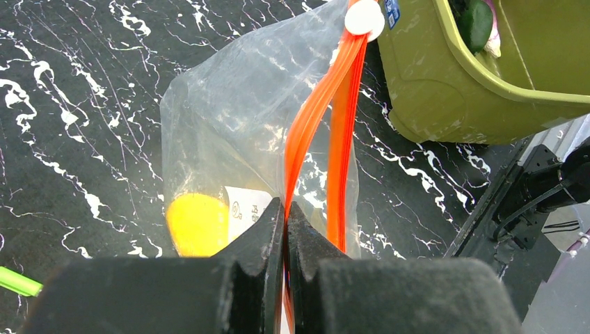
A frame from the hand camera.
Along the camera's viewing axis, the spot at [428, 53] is 35.5cm out.
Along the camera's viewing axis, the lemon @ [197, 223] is 29.1cm out.
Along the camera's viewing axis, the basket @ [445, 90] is 35.0cm out.
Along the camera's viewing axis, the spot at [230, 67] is 42.6cm out.
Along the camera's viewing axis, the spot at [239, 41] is 44.3cm out.
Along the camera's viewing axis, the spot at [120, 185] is 33.3cm out.
